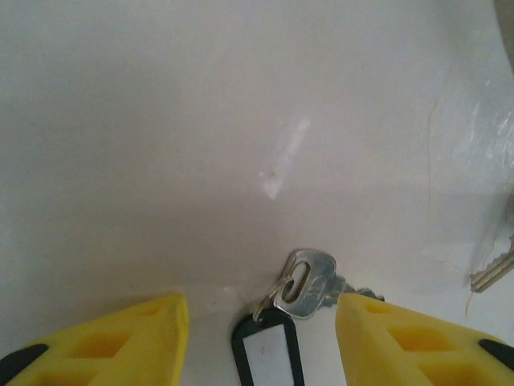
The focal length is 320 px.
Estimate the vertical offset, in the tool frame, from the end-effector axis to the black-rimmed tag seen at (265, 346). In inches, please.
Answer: 0.9 inches down
